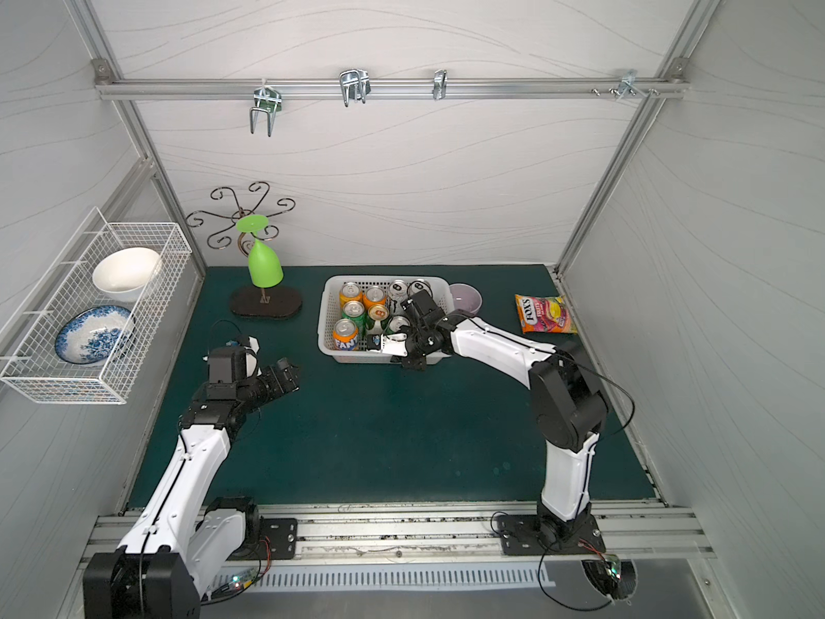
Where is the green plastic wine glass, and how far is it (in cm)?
(265, 271), 95.5 cm
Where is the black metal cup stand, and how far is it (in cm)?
(269, 302), 113.8 cm
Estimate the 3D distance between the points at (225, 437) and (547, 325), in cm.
90.2
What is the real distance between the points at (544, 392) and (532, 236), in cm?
81.0
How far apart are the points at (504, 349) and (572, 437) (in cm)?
15.1
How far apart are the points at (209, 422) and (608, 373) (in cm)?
103.6
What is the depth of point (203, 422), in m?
0.56
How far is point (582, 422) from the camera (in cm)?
52.1
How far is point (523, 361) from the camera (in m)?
0.56
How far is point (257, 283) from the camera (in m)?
0.97
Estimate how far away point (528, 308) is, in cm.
111.4
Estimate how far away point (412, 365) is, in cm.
84.2
